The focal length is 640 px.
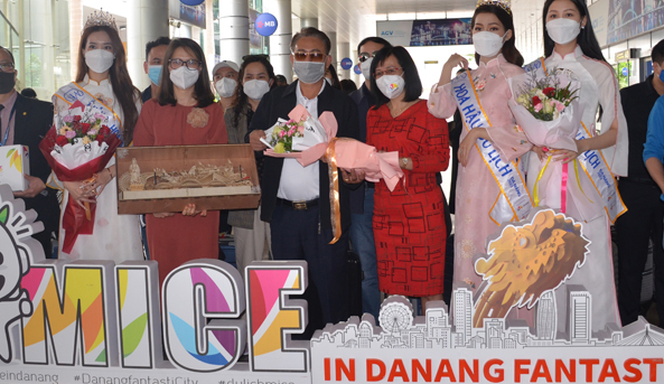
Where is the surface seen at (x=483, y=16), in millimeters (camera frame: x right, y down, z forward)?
(657, -764, 2723)

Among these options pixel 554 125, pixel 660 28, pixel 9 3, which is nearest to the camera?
pixel 554 125

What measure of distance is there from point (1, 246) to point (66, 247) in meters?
0.33

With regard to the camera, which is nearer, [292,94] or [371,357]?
[371,357]

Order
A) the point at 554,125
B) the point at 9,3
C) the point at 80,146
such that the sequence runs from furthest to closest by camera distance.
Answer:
the point at 9,3, the point at 80,146, the point at 554,125

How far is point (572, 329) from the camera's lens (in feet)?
7.55

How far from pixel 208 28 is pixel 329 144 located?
13.2 metres

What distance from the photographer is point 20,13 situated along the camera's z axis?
8.67 meters

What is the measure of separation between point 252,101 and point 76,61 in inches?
47.7

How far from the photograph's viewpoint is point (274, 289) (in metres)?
2.48

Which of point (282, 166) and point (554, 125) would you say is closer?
point (554, 125)

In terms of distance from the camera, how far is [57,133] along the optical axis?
2855mm

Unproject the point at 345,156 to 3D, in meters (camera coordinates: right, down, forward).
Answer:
(0.06, -0.15, 2.63)

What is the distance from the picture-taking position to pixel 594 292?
8.09 ft

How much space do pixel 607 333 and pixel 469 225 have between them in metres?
0.70

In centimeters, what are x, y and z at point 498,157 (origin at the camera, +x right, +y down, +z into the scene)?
(69, -14, 261)

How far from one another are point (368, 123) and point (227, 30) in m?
11.8

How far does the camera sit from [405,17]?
23.0 metres

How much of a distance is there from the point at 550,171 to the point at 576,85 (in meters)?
0.35

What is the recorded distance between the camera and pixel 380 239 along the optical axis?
2.93 meters

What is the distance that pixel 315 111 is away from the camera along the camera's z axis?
3.00 meters

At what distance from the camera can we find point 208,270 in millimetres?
2506
